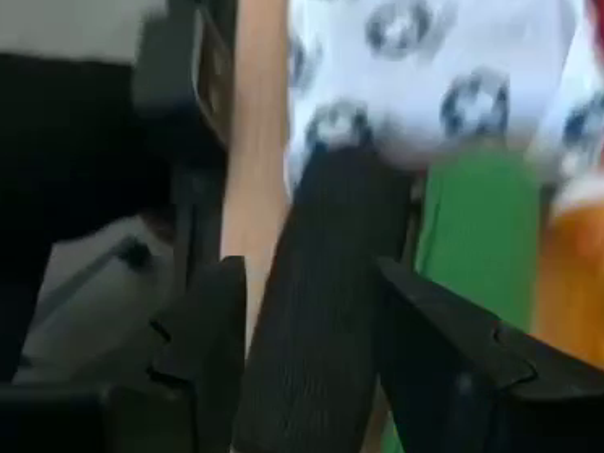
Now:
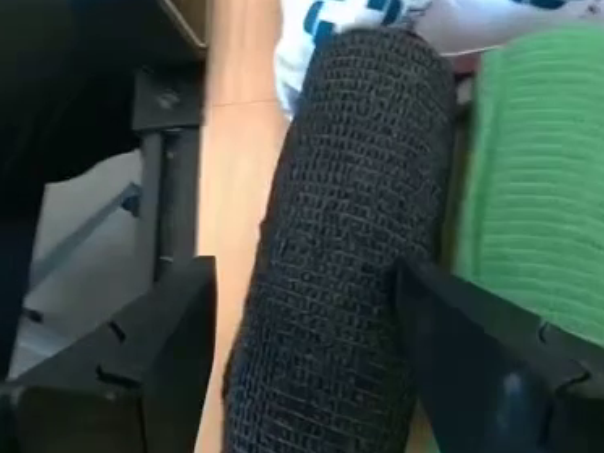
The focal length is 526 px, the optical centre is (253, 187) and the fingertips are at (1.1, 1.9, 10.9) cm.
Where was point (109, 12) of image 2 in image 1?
[166, 122]
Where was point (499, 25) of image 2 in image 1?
[439, 142]
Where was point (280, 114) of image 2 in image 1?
[284, 198]
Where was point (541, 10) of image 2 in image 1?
[467, 140]
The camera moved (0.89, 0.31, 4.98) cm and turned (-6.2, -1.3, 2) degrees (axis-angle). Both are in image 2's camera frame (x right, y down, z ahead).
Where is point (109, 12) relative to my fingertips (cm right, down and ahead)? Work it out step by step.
Same point in image 1: (166, 122)
Lens distortion: small
Without the rotation = (166, 122) rotated by (6.2, 1.3, -2) degrees = (173, 66)
Disparity in x = 173 - 109 = 64 px
Pixels from centre = 173 - 253 = -80 px
Depth = (focal length * move right - pixels from centre * move ahead) / disparity = (526 * 0.89 - (-80) * 4.98) / 64 = (468.14 - (-398.4)) / 64 = 866.54 / 64 = 13.5 cm
Right of the camera = (x - centre x) * depth / focal length = (109 - 253) * 13.5 / 526 = -3.7 cm
Down from the camera = (y - centre y) * depth / focal length = (12 - 187) * 13.5 / 526 = -4.5 cm
Offset = (right, down, depth) - fingertips = (-3.7, -4.5, 13.5) - (1.1, 1.9, 10.9) = (-4.8, -6.4, 2.6) cm
Between the fingers? no
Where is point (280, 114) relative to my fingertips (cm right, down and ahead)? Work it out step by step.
Same point in image 1: (284, 198)
Lens distortion: small
Without the rotation = (284, 198) rotated by (6.2, 1.3, -2) degrees = (296, 140)
Disparity in y = 140 - 114 = 26 px
Pixels from centre = 140 - 187 = -47 px
Depth = (focal length * move down - pixels from centre * move ahead) / disparity = (526 * 0.31 - (-47) * 4.98) / 26 = (163.06 - (-234.06)) / 26 = 397.12 / 26 = 15.3 cm
Right of the camera = (x - centre x) * depth / focal length = (280 - 253) * 15.3 / 526 = 0.8 cm
Down from the camera = (y - centre y) * depth / focal length = (114 - 187) * 15.3 / 526 = -2.1 cm
Offset = (right, down, depth) - fingertips = (0.8, -2.1, 15.3) - (1.1, 1.9, 10.9) = (-0.3, -4.0, 4.4) cm
Between the fingers? no
